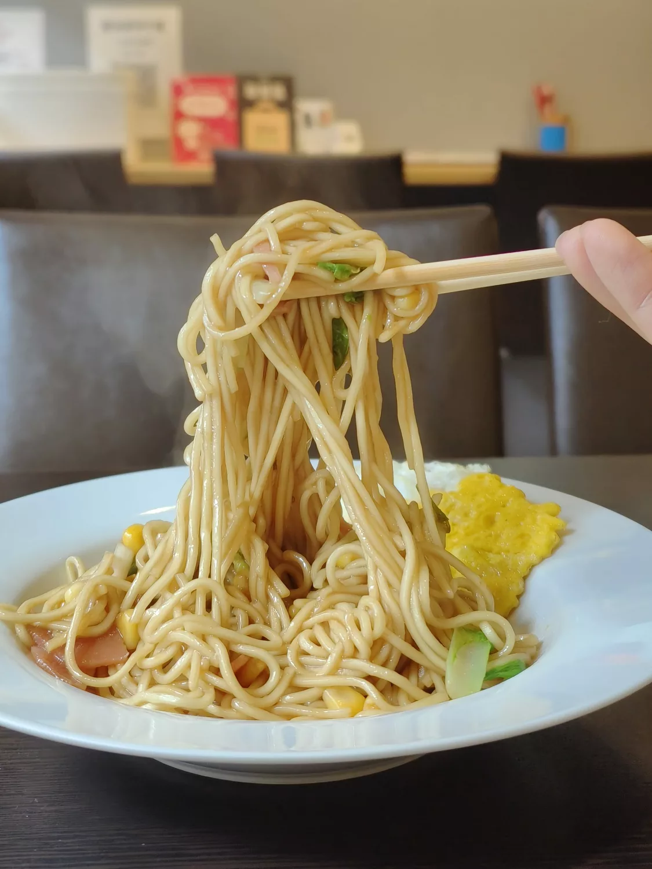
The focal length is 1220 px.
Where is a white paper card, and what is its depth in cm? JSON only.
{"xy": [138, 55], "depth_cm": 247.0}
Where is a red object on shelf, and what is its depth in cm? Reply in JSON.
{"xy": [203, 116], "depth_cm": 237.6}
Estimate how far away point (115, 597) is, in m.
1.023
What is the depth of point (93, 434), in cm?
134.3
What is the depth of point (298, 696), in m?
0.980
